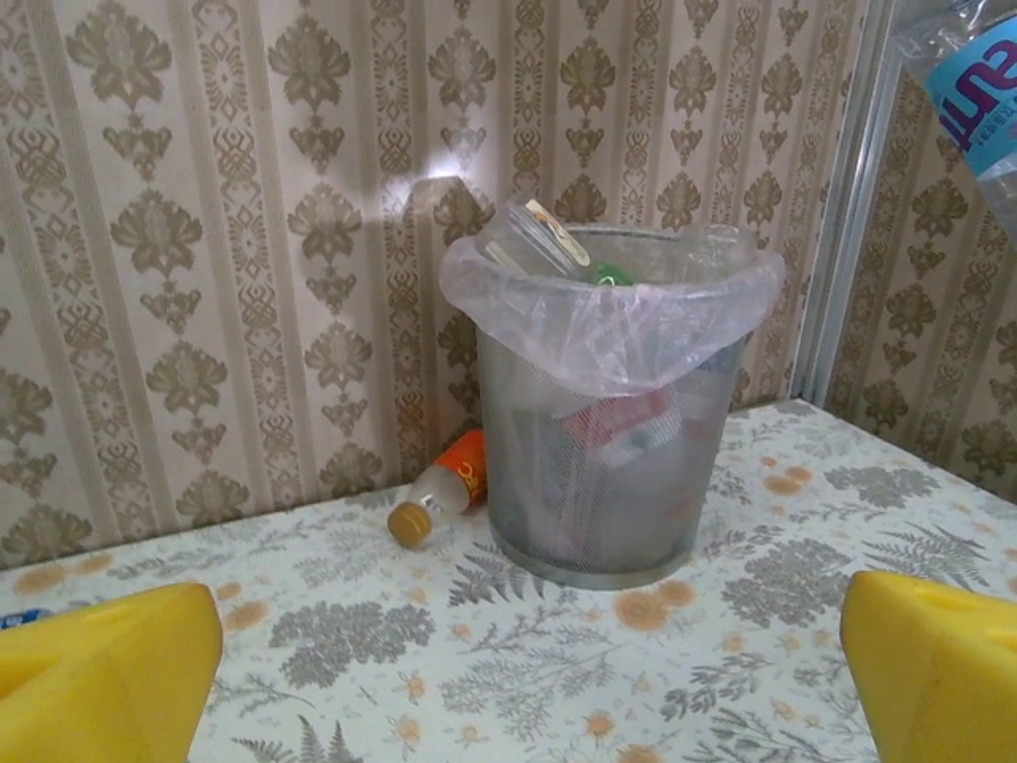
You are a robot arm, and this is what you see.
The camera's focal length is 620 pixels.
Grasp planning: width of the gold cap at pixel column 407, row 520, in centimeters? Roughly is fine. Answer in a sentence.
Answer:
The width of the gold cap at pixel column 407, row 520 is 4 cm.
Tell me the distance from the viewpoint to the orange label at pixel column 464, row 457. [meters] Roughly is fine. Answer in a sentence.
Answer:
The orange label at pixel column 464, row 457 is at a depth of 0.65 m.
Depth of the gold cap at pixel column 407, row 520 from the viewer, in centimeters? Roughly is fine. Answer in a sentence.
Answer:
The z-distance from the camera to the gold cap at pixel column 407, row 520 is 58 cm.
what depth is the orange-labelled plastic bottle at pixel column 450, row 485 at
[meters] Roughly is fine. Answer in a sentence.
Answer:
The orange-labelled plastic bottle at pixel column 450, row 485 sits 0.62 m from the camera.
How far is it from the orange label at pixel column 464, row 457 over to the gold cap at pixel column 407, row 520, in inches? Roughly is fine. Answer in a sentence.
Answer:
From the orange label at pixel column 464, row 457 to the gold cap at pixel column 407, row 520 it is 4 in.
